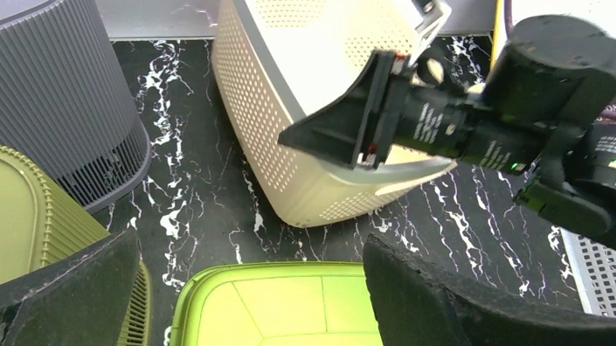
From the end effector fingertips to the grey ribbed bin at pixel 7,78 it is 10.6 inches.
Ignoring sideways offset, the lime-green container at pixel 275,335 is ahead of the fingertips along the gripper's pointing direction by 2.4 inches.
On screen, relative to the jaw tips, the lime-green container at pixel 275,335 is lower.
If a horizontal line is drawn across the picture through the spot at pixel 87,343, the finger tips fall above it.
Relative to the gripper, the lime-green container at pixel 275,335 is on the right.
